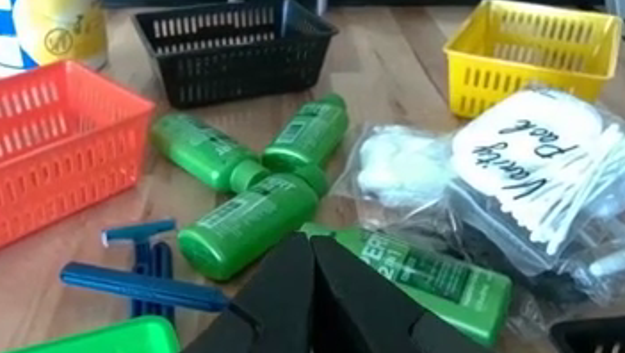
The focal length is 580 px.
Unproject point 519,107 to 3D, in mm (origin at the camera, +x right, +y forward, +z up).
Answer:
(118, 344, 40)

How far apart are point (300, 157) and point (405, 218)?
3.04 inches

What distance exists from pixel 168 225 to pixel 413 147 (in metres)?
0.170

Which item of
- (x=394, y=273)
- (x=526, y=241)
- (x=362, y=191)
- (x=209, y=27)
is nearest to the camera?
(x=394, y=273)

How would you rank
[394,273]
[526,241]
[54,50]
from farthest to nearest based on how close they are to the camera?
[54,50]
[526,241]
[394,273]

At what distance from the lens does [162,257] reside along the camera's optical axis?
0.307 meters

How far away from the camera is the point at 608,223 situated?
1.095 ft

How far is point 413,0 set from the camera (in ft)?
2.397

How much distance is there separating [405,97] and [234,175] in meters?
0.206

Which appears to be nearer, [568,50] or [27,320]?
[27,320]

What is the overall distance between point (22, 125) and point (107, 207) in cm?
10.3

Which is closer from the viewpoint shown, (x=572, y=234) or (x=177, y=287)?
(x=177, y=287)

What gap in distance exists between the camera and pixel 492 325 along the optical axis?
256 mm

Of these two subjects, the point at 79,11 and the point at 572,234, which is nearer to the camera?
the point at 572,234

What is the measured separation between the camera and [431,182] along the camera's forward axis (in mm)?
357

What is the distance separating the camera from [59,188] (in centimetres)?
32.7

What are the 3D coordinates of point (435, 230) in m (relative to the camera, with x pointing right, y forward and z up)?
(0.065, 0.320, -0.029)

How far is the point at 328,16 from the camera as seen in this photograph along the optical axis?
69.2 cm

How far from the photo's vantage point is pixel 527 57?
55.7cm

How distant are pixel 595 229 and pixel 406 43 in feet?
1.124

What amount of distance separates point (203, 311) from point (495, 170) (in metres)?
0.171

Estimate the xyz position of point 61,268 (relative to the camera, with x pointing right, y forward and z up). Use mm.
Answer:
(-130, 287, -47)

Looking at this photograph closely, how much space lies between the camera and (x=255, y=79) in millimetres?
474
